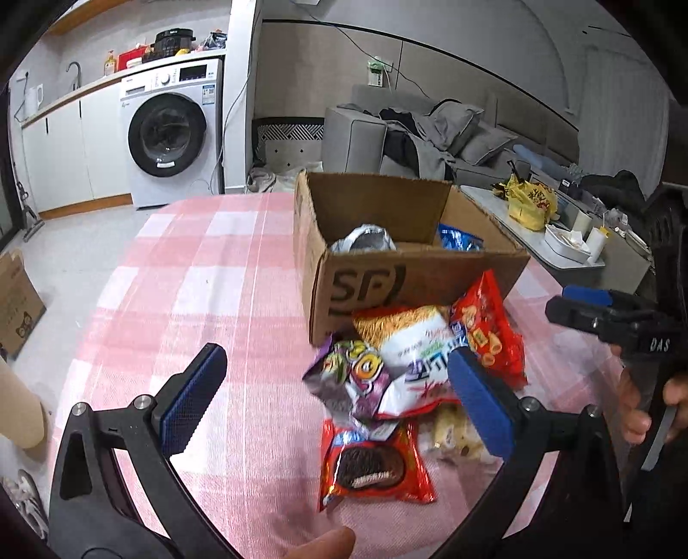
Guess how far the point at (x=525, y=136) is from the lens. Answer in inches. Just the number.
114.7
The point at (x=511, y=105) vs the point at (x=494, y=334), which is nearer the lens?
point at (x=494, y=334)
does the point at (x=288, y=236) exceed 30 inches in distance from the camera
Yes or no?
No
From where this photo was taken, how far away is the point at (x=301, y=431)? Answer in inches. Just the number.
7.5
Q: distance between the point at (x=475, y=279) and the point at (x=288, y=236)? Answer in inches. Just the number.
12.2
Need depth of the point at (x=475, y=279) from the camera. Answer in inches. Just the number.
10.0
Checking: how far is the point at (x=288, y=258) from my camera right now? Answer in inches. Just the number.
15.7
